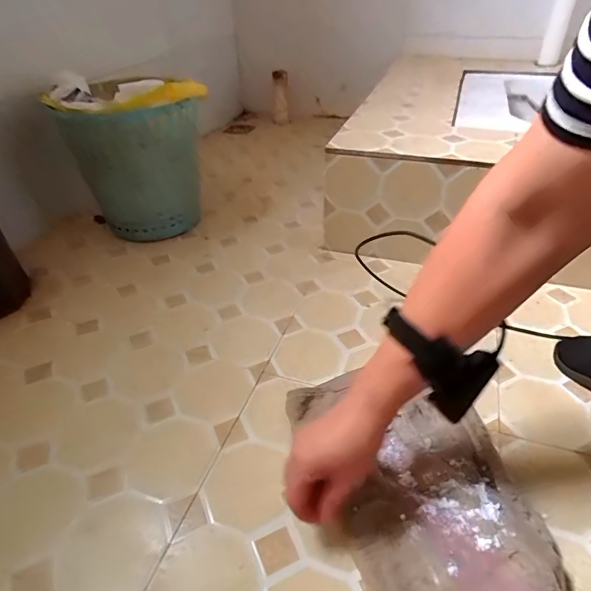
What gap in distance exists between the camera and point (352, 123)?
0.777m

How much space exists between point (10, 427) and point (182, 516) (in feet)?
0.840

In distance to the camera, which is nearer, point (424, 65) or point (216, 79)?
point (424, 65)

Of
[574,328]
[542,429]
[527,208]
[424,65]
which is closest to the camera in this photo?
[527,208]

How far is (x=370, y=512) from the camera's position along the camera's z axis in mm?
417

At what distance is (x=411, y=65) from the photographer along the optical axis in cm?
116.3

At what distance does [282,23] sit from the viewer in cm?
130.5

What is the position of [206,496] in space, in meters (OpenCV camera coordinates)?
(-0.093, 0.209, 0.435)

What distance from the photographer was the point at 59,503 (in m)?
0.436

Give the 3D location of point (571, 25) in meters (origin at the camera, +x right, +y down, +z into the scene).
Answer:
(0.739, -0.724, 1.119)

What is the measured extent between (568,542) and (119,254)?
2.528 ft

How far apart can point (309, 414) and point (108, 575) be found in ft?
0.817

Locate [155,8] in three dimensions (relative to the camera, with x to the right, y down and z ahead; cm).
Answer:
(-26.0, -53.3, 77.6)

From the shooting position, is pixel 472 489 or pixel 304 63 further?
pixel 304 63

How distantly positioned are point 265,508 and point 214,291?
0.375 meters

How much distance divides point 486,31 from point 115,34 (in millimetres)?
1045

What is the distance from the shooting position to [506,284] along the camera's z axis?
314 mm

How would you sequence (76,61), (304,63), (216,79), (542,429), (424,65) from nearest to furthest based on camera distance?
(542,429), (76,61), (424,65), (216,79), (304,63)

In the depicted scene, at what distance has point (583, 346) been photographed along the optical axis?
0.544 m

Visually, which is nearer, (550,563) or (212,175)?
(550,563)

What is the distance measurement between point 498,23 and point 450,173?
0.903 metres

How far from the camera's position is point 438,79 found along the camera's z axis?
1.093 metres

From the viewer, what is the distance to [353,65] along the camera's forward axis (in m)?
1.723
